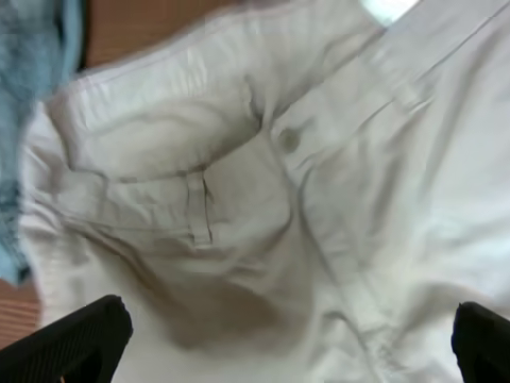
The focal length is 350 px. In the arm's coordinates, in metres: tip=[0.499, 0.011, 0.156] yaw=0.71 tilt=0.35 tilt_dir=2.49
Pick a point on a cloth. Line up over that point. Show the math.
Cloth: at (315, 176)
Spot straight below the gripper: (306, 212)
Error right in the image ≈ 0.006 m
Error up in the image ≈ 0.027 m
Image right, in the arm's axes = (cos(yaw), sin(yaw)) = (cos(0.71), sin(0.71)) = (0.758, 0.652)
Image up, in the arm's axes = (-sin(yaw), cos(yaw)) = (-0.652, 0.758)
Move = error right × image right + error up × image up = 0.006 × (0.758, 0.652) + 0.027 × (-0.652, 0.758) = (-0.013, 0.024) m
New position = tip + move = (0.499, 0.011) + (-0.013, 0.024) = (0.486, 0.035) m
Length of the move = √((-0.013)² + 0.024²) = 0.027 m
Lined up to begin with (within 0.02 m)? 0.027 ≥ 0.02, so no
